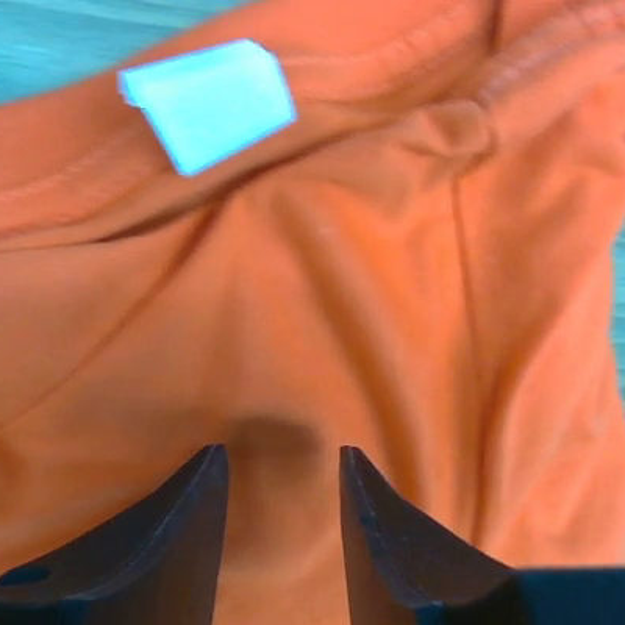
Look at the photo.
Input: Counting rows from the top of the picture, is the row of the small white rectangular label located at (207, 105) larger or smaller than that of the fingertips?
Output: Smaller
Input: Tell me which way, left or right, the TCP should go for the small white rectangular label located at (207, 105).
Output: Left
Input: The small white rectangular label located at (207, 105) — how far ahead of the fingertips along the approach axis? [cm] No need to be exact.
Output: 4 cm
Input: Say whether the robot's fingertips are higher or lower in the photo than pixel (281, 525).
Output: Higher
